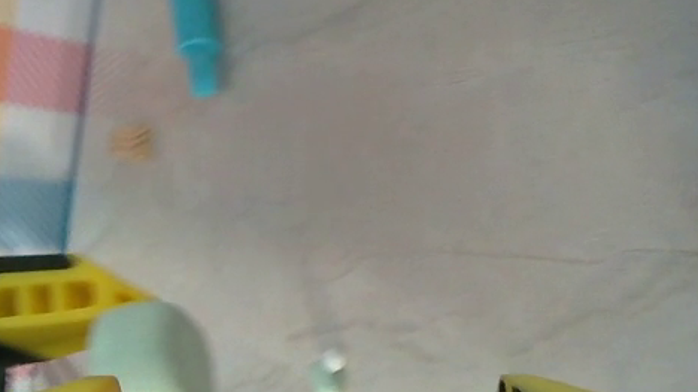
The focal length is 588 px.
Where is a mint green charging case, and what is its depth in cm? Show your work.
Position in the image: (148, 366)
Endpoints: (90, 372), (212, 364)
Apparent span = √((212 − 90)² + (372 − 364)²) = 122 px
True span ≈ 3.8 cm
Depth = focal length × true span / apparent span = 588 × 3.8 / 122 = 18.3 cm
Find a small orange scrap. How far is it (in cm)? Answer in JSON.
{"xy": [133, 140], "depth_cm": 53.8}
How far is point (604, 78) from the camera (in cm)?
22.5
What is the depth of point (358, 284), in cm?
31.8
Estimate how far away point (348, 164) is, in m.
0.331
